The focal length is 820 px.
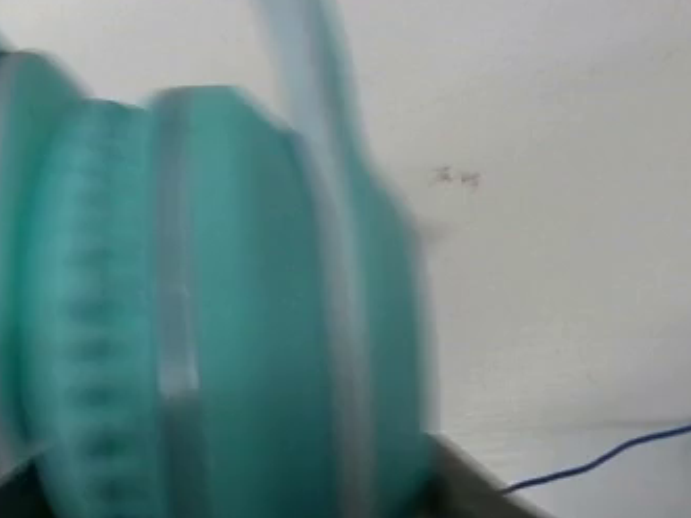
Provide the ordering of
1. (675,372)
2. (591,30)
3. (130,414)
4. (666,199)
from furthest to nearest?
(591,30) → (666,199) → (675,372) → (130,414)

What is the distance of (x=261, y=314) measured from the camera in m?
0.102

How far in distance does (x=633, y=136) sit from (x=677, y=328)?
92 mm

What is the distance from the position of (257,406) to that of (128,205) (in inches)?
1.22

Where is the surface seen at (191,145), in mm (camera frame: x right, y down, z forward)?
(-21, -15, 110)

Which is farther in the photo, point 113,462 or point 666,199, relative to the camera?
point 666,199

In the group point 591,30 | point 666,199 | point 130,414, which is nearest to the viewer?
point 130,414

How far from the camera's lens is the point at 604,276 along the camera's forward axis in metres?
0.360

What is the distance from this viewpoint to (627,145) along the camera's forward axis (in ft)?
1.245

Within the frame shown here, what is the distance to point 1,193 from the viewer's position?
11.0 centimetres

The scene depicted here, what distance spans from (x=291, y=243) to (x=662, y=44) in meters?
0.332

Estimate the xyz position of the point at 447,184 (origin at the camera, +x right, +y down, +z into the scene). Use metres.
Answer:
(0.050, -0.036, 0.416)

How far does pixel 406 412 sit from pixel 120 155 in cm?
5.2

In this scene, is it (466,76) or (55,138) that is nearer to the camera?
(55,138)

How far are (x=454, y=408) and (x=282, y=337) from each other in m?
0.277

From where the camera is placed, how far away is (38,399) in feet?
0.334

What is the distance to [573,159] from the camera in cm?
38.9

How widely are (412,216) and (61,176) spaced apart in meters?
0.317

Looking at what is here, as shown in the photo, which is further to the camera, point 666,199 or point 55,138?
point 666,199

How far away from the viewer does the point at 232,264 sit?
103 millimetres

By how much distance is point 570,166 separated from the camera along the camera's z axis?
0.388m

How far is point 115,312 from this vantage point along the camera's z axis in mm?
100

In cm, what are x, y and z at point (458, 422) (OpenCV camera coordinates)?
(5.0, 7.3, 36.4)
